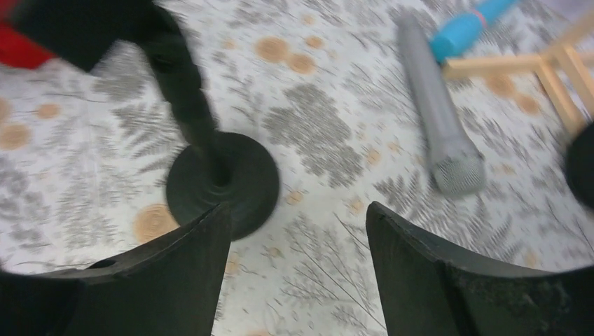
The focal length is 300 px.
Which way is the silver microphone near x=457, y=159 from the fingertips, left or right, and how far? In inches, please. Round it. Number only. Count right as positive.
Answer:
6
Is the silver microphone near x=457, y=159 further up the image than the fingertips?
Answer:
yes
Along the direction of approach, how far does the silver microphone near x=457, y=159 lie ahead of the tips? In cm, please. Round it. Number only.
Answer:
11
